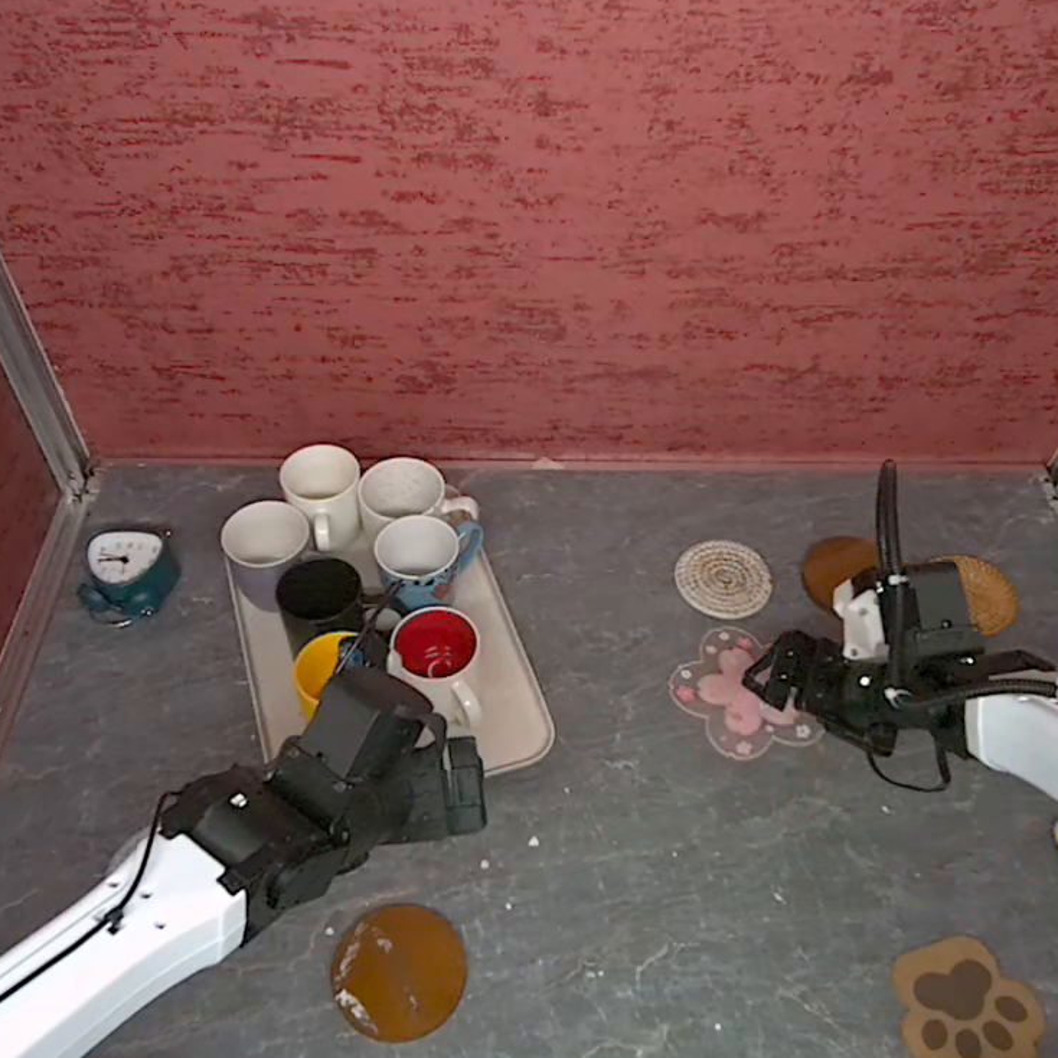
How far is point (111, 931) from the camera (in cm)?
50.0
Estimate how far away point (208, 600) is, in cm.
112.0
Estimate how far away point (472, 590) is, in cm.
112.1
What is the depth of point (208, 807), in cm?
57.2
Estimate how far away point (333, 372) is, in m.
1.17
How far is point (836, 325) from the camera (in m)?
1.11
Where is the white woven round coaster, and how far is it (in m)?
(725, 581), 1.129 m
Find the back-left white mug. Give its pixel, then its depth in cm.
(261, 536), 107.8 cm
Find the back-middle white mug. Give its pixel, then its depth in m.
(323, 480), 1.124 m
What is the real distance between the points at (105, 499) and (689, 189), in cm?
74.5
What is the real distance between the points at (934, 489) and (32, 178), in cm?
101.8
